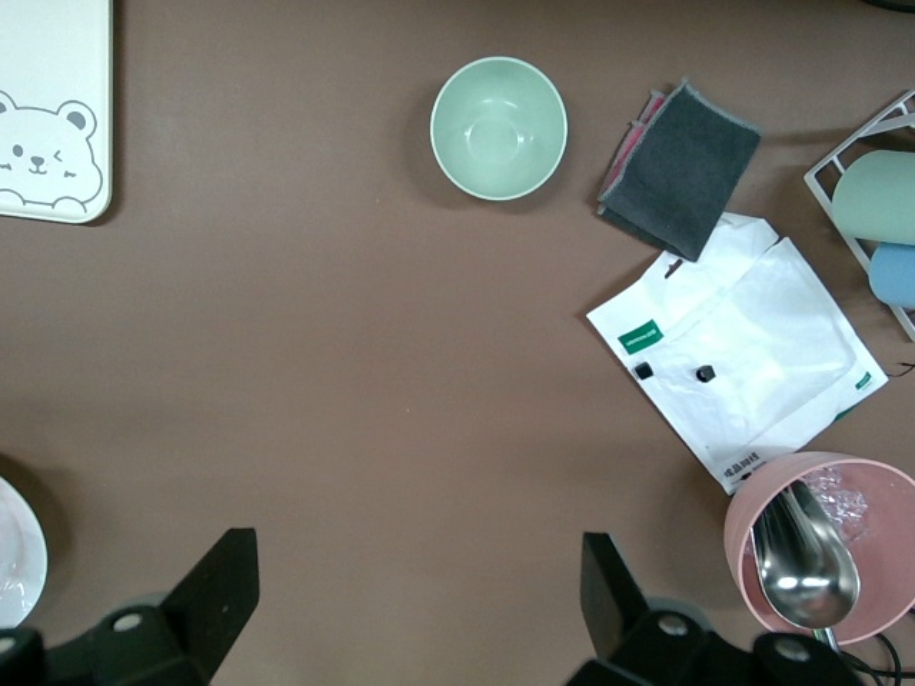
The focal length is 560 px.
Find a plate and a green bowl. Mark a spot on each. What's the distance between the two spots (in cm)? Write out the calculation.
Plate: at (23, 550), depth ~ 56.0 cm
Green bowl: at (501, 125), depth ~ 52.0 cm
Offset across the image ~ 64.0 cm
Depth offset = 56.0 - 52.0 = 4.0 cm
Total distance = sqrt(offset across the image**2 + depth offset**2) = sqrt(64.0**2 + 4.0**2) = 64.1 cm
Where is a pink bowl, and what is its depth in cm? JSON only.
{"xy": [884, 550], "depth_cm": 57.7}
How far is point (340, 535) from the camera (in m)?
0.60
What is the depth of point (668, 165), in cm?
52.9
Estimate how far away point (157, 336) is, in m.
0.55
